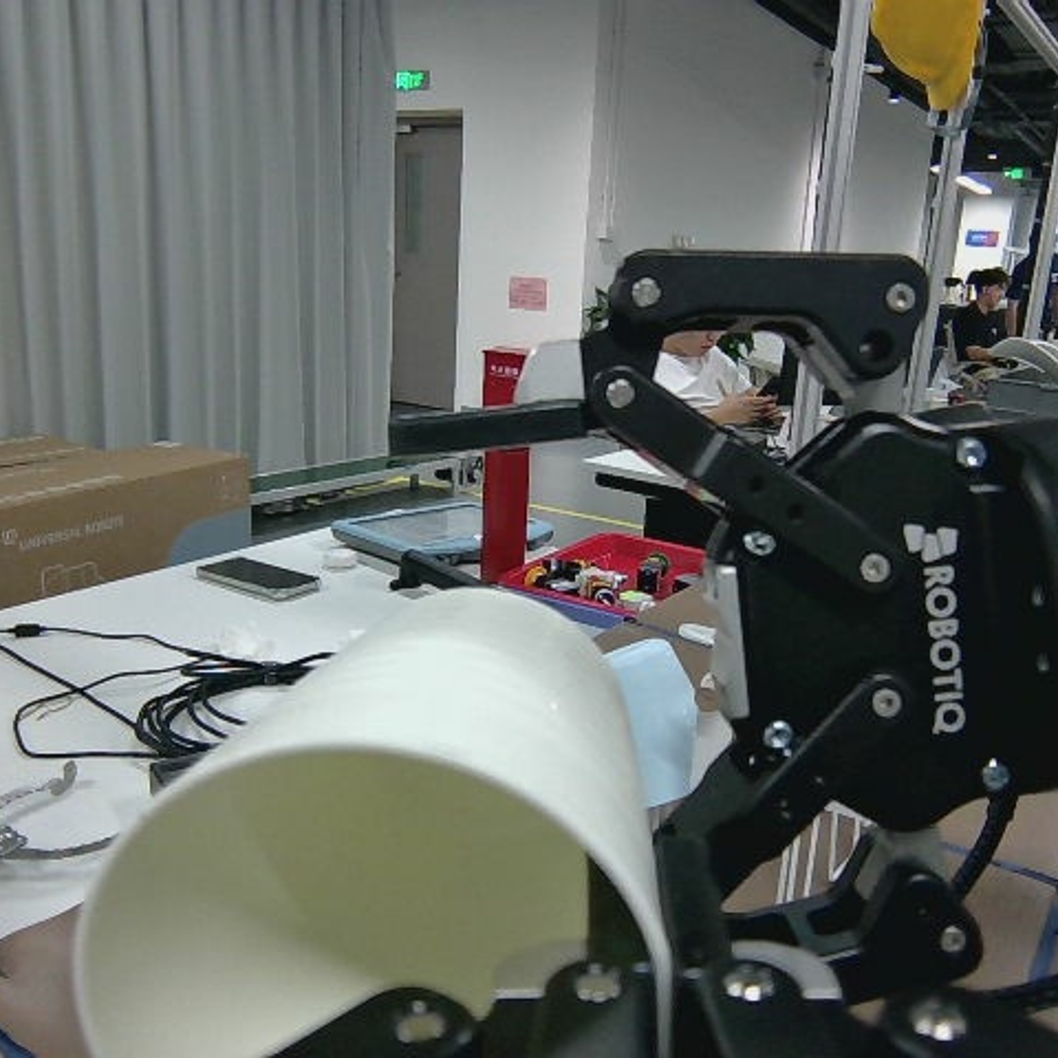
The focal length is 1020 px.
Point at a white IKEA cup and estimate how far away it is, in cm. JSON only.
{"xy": [397, 827], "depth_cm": 18.6}
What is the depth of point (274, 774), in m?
0.169
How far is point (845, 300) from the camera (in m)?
0.203
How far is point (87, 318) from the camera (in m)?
3.615
